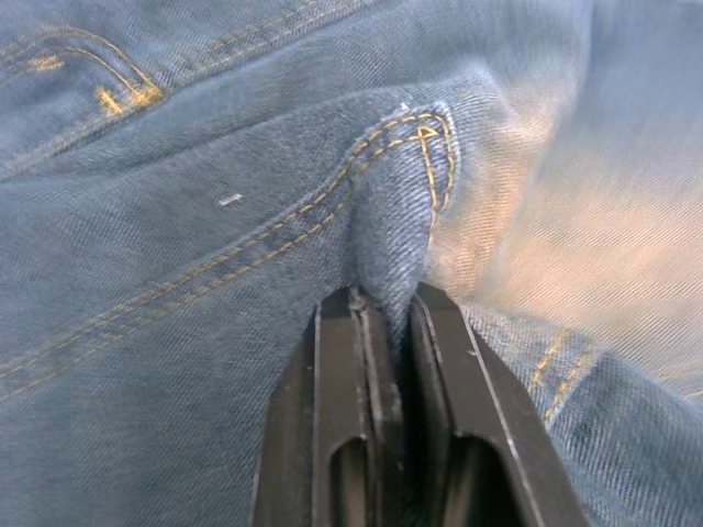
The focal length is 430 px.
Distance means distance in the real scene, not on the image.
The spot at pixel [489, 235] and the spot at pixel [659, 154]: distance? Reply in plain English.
About 2.6 inches apart.
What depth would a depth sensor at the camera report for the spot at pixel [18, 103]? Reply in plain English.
I'd say 5.3 inches.
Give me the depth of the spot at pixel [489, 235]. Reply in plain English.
4.2 inches, roughly.
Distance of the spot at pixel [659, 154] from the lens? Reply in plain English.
Roughly 4.9 inches from the viewpoint.
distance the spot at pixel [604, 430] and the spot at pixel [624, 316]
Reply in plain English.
My estimate is 1.4 inches.
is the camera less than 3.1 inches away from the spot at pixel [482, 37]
no
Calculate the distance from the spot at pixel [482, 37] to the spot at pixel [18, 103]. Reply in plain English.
About 5.8 inches, straight-line.
